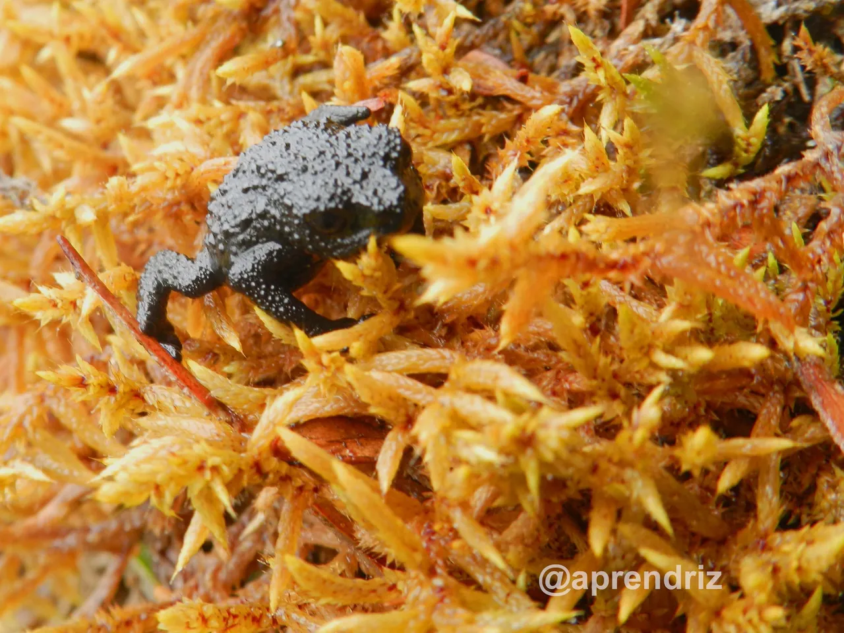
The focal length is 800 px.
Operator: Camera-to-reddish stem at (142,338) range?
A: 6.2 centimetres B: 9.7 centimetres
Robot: A
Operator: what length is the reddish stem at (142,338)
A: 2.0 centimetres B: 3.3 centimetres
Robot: A
